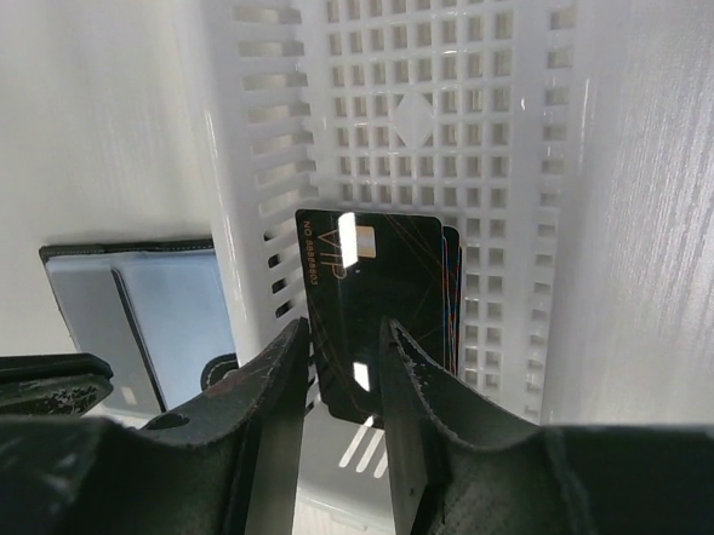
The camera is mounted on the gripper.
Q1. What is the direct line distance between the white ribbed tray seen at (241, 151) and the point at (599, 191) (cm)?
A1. ~11.0 centimeters

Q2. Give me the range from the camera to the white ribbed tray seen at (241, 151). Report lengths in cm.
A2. ~15.5 centimeters

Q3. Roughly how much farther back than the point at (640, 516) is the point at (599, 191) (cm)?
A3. ~10.5 centimeters

